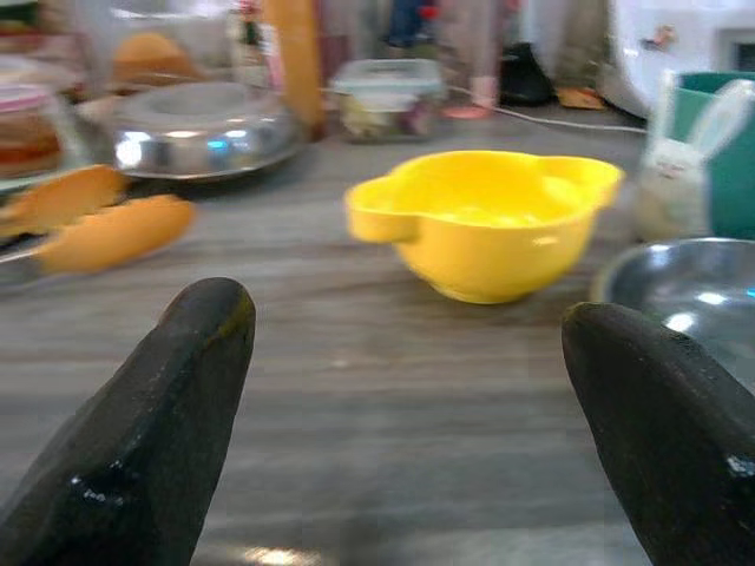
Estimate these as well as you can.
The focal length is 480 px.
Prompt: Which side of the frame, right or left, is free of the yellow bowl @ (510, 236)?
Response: left

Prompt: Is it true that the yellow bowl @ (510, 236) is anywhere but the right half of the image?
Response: no

